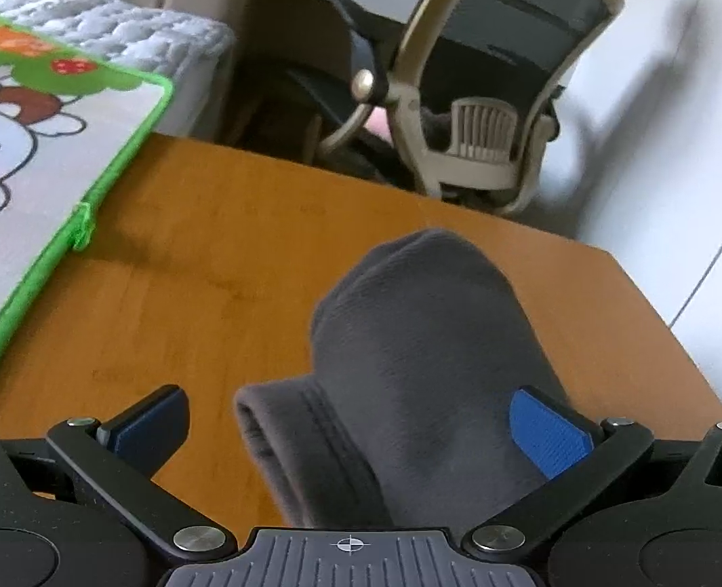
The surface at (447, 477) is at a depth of 5.9 in.
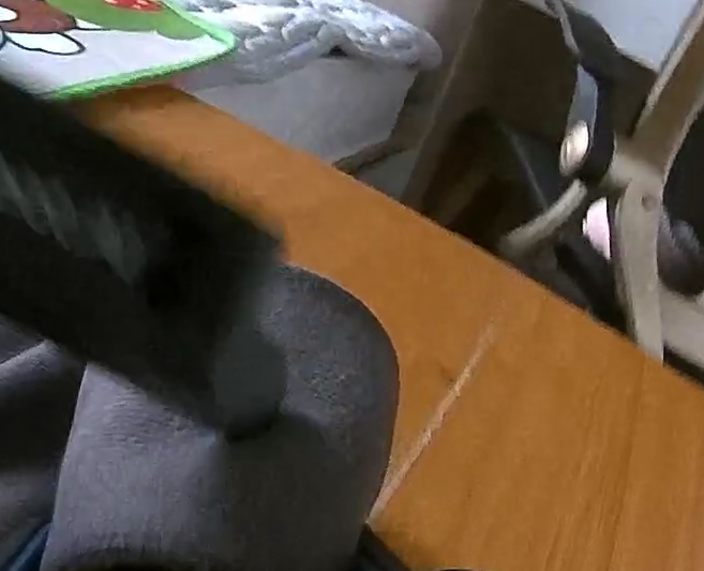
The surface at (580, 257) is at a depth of 34.8 in.
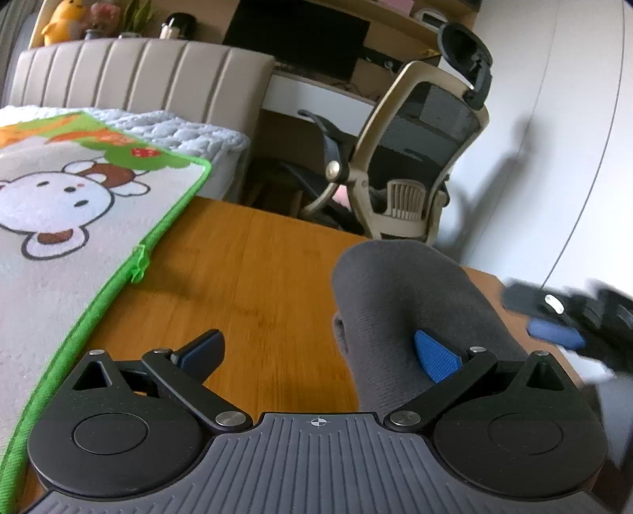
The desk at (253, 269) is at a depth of 10.4 in.
